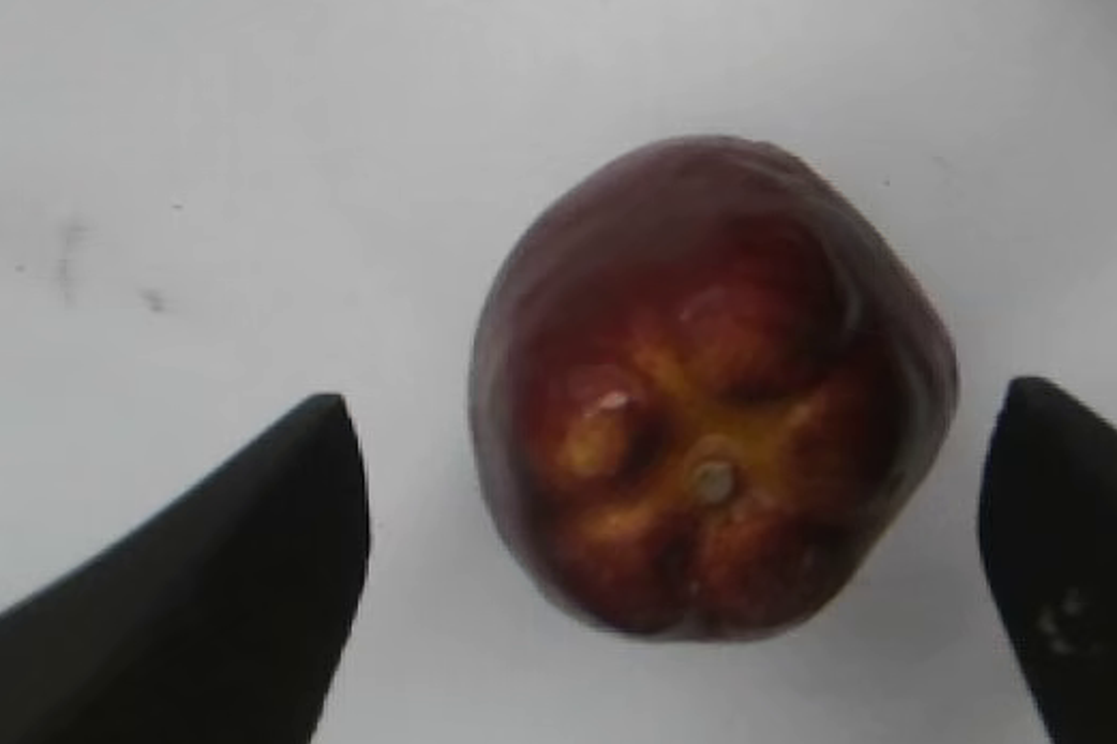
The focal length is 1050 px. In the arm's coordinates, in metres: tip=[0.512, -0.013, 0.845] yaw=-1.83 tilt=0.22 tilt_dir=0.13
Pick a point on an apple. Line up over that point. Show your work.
Apple: at (710, 382)
Where the gripper would land: (678, 475)
Error right in the image ≈ 0.004 m
Error up in the image ≈ 0.013 m
Image right, in the arm's axes = (cos(yaw), sin(yaw)) = (cos(-1.83), sin(-1.83)) = (-0.256, -0.967)
Image up, in the arm's axes = (-sin(yaw), cos(yaw)) = (0.967, -0.256)
Move = error right · image right + error up · image up = 0.004 · (-0.256, -0.967) + 0.013 · (0.967, -0.256) = (0.012, -0.007) m
Goal = tip + move = (0.512, -0.013) + (0.012, -0.007) = (0.524, -0.020) m
Length of the move = √(0.012² + (-0.007)²) = 0.014 m
Already lined up (within 0.02 m)? 0.014 < 0.02, so yes
